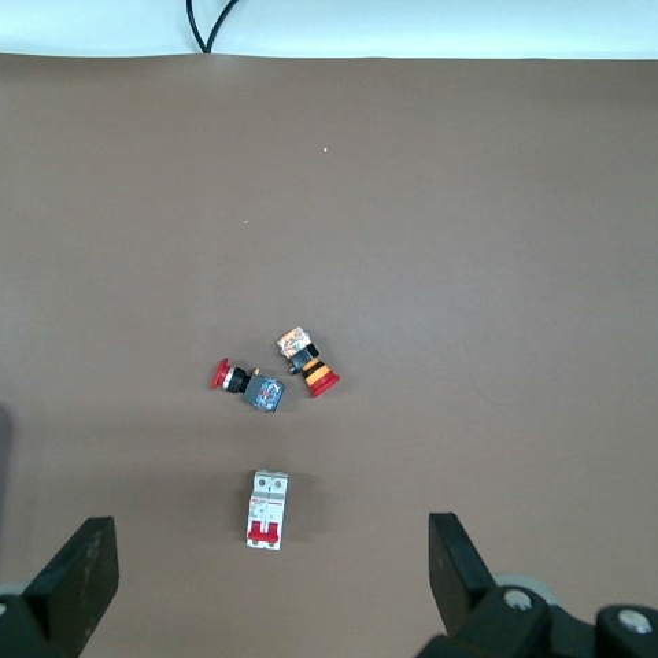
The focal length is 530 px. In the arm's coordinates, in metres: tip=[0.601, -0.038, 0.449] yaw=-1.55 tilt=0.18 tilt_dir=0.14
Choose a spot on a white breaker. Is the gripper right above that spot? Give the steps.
White breaker: at (269, 483)
Spot straight below the gripper: (303, 407)
Gap right in the picture ≈ -0.037 m
Gap up in the picture ≈ -0.078 m
Picture right, in the arm's axes = (cos(yaw), sin(yaw)) = (cos(-1.55), sin(-1.55)) = (0.021, -1.000)
Picture up, in the arm's axes = (-sin(yaw), cos(yaw)) = (1.000, 0.021)
Move = gap right × picture right + gap up × picture up = -0.037 × (0.021, -1.000) + (-0.078) × (1.000, 0.021) = (-0.079, 0.035) m
Target = tip + move = (0.601, -0.038) + (-0.079, 0.035) = (0.522, -0.003) m
Length of the move = √((-0.079)² + 0.035²) = 0.086 m
Lined up (within 0.02 m)? 0.086 ≥ 0.02, so no
